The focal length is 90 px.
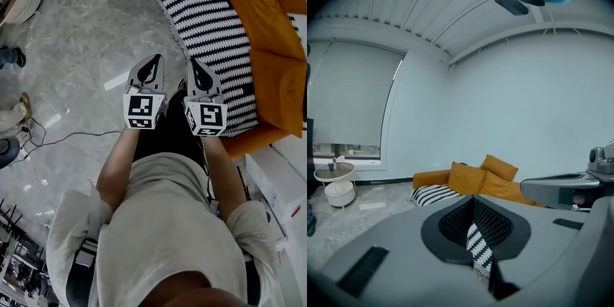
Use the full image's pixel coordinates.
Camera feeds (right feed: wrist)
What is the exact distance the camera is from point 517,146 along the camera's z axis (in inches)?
28.33

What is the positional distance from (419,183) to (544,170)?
1.21 meters

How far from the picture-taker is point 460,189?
91.4cm

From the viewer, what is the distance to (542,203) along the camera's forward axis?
7.7cm

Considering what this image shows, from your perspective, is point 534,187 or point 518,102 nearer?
point 534,187

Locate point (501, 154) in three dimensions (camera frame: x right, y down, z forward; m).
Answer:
(0.394, 0.009, 0.803)

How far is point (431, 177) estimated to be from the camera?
99.9 cm

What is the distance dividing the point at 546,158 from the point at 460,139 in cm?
95.7

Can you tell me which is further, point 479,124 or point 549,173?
point 479,124

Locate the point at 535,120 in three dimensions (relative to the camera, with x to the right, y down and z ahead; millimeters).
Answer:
(680, -307, 635)

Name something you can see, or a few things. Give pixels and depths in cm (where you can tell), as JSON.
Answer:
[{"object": "round white side table", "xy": [337, 183]}, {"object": "blanket", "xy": [480, 246]}, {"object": "striped cloth", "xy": [431, 194]}, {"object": "sofa", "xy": [481, 180], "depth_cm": 80.7}]

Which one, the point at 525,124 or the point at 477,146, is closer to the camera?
the point at 525,124

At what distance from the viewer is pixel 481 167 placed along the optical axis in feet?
2.84

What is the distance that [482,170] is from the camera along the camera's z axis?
85.1 centimetres

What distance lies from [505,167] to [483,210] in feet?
2.45

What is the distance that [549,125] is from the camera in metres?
0.55

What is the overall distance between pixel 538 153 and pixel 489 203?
796 millimetres

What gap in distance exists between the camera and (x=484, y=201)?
0.09 meters
